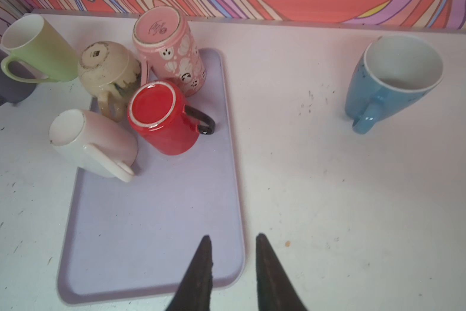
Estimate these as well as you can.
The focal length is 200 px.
When the pink mug at (163, 41) and the blue mug at (397, 73) are slid together sideways, which edge of the pink mug at (163, 41) makes contact, left or right? Answer: right
Scanning the photo bottom row first and moving up, which gets encountered later, the blue mug at (397, 73) or the red cup? Answer: the blue mug
Cropping steadily from the left border, which object starts losing pixels first: the blue mug at (397, 73) or the black handle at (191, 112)? Answer: the black handle
Sweeping your gaze up the frame from its lower edge, which would you notice first, the pink mug at (163, 41) or the black handle? Answer: the black handle
If a printer prints this photo starting from its bottom edge, which of the pink mug at (163, 41) or the red cup gets printed first? Answer: the red cup
Which side should I shove the pink mug at (163, 41) from, left or right, so it slides out of the frame across the more distant side edge? Answer: left
